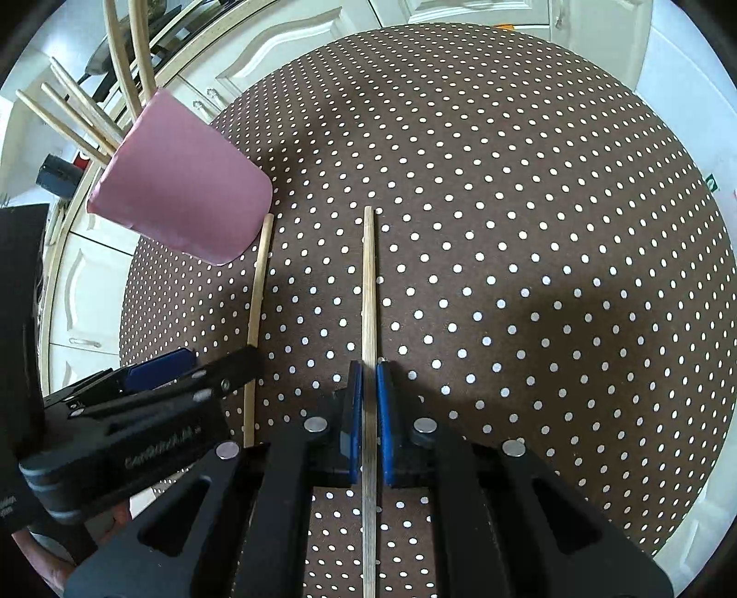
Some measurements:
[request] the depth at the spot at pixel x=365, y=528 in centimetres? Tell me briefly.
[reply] 9.2 centimetres, roughly.
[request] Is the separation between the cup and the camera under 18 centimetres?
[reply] yep
